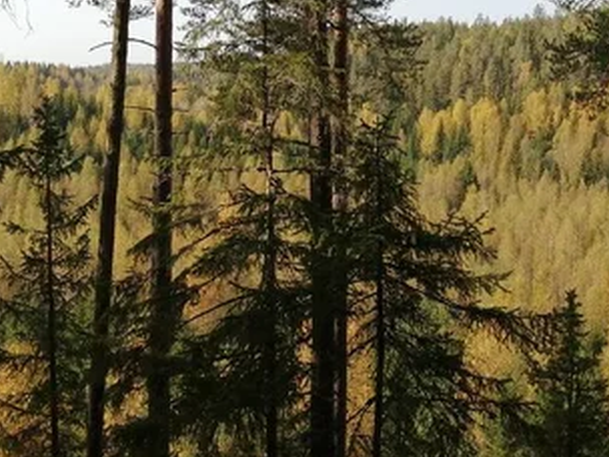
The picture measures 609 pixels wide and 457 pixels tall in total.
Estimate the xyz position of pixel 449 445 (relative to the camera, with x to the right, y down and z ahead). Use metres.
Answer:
(1.22, 1.81, 6.78)

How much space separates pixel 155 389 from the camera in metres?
7.66

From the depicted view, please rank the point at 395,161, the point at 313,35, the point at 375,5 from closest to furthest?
1. the point at 395,161
2. the point at 313,35
3. the point at 375,5

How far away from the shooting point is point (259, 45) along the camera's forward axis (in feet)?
24.0

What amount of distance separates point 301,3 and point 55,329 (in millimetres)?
7466

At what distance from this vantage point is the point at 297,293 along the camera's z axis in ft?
20.7

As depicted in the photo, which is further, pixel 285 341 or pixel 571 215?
pixel 571 215

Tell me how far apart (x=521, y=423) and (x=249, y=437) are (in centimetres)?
251

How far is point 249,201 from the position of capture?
22.6 ft

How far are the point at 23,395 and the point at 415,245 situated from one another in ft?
30.2

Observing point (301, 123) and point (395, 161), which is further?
point (301, 123)

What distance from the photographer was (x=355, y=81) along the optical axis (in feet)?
33.8

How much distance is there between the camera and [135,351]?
725 centimetres

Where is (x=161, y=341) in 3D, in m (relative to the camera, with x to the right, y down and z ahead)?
(-1.24, 0.97, 7.21)

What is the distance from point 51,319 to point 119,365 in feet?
18.1

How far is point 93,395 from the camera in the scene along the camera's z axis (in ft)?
25.7

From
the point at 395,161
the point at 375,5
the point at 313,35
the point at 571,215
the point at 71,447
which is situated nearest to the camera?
the point at 395,161

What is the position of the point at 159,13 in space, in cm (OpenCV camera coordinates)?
(-175, -260, 950)

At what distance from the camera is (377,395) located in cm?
619

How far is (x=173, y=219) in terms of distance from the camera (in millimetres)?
7375

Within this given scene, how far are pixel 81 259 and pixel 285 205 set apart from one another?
6.64m

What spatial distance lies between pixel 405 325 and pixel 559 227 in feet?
222

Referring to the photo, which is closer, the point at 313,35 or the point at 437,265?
the point at 437,265
